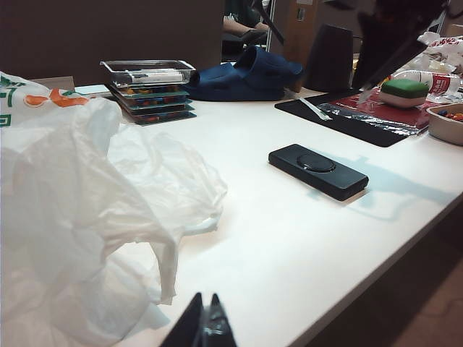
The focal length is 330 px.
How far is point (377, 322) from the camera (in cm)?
99.5
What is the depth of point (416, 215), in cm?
42.4
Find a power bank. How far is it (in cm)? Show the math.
Location: (328, 176)
Endpoints: (273, 151), (359, 191)
Size in the image = √((359 − 273)² + (191 − 151)²) = 95 px
Actual size ≈ 14.2 cm
Depth = focal length × actual size ÷ size in the image = 330 × 14.2 ÷ 95 = 49.3 cm
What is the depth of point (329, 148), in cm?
59.5
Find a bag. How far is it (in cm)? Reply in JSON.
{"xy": [92, 186], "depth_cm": 20.3}
